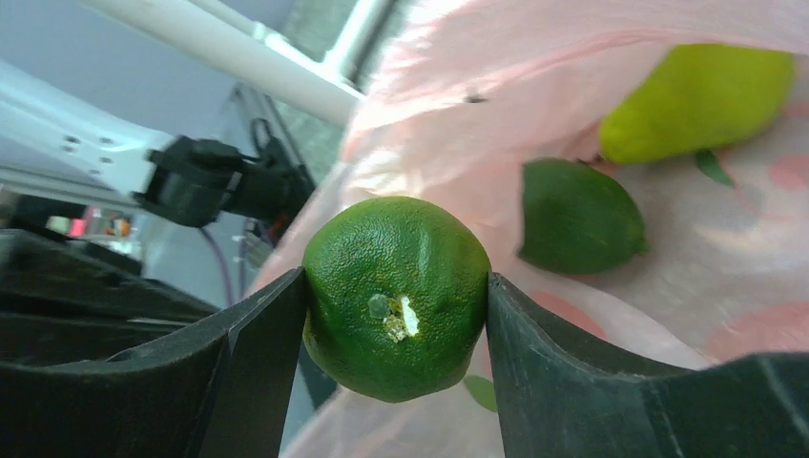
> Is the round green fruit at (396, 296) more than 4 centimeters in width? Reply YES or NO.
YES
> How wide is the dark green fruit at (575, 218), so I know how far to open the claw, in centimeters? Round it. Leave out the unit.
6
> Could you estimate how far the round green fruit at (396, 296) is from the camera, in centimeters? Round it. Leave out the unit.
12
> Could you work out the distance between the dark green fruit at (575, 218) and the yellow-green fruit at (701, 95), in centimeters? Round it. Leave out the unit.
8
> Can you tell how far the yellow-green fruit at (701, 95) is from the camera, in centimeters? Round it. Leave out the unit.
19
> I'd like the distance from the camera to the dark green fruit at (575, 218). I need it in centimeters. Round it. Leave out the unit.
22
